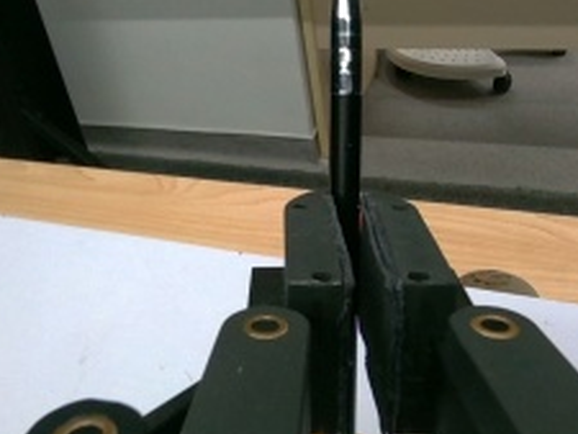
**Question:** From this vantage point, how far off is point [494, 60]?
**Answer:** The distance between the lens and point [494, 60] is 67.0 inches.

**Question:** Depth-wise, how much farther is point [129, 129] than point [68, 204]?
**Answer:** Behind point [68, 204], at a greater camera distance, sits point [129, 129], by 51.8 inches.

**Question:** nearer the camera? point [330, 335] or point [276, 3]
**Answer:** Of point [330, 335] and point [276, 3], the lower depth value goes to point [330, 335].

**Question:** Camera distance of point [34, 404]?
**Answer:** In camera coordinates, point [34, 404] has a depth of 10.9 inches.

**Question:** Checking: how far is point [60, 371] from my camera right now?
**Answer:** The picture puts point [60, 371] at a depth of 11.5 inches.

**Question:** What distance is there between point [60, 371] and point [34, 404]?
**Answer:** The distance of point [60, 371] from point [34, 404] is about 0.8 inches.

